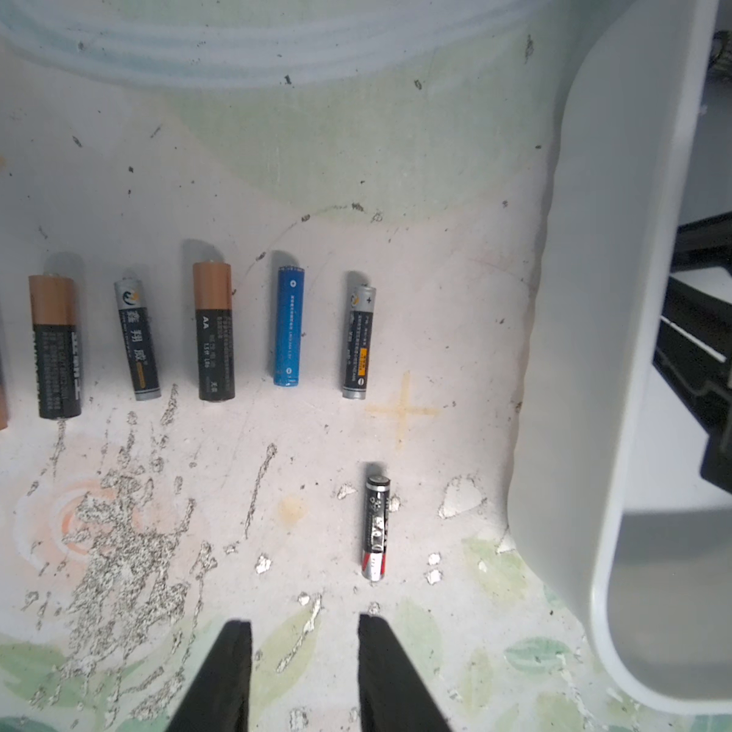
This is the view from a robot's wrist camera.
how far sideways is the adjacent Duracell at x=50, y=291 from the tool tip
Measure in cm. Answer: Left 9.0 centimeters.
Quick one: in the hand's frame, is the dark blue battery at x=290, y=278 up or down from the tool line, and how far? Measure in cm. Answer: Up 5.1 centimeters.
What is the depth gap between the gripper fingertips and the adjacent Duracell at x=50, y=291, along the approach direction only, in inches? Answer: 3.2 inches.
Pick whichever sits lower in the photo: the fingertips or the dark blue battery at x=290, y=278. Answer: The fingertips.
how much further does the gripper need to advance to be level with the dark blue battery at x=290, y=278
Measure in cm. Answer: 9.3 centimeters.
